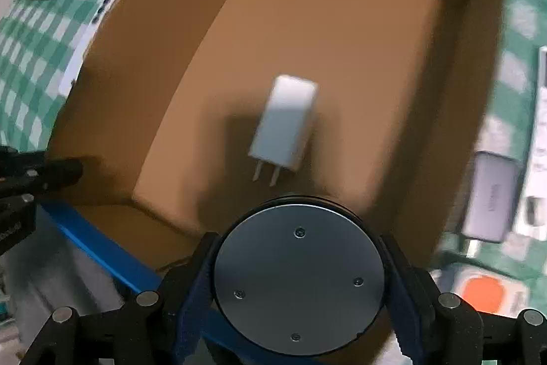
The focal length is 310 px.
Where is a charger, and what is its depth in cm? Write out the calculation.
Pixel: (283, 126)
Edges: (272, 164), (300, 78)
Size in pixels = √((300 − 272)² + (164 − 78)²) = 90 px
Physical size ≈ 6.0 cm
Depth = focal length × physical size / size in pixels = 310 × 6.0 / 90 = 20.7 cm
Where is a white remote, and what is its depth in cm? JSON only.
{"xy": [546, 139], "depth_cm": 20.5}
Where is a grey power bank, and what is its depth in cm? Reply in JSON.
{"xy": [493, 199], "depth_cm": 19.1}
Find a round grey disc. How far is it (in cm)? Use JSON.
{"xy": [299, 278], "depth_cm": 9.7}
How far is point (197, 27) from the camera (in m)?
0.248
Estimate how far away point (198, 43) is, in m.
0.260
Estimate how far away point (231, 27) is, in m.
0.261
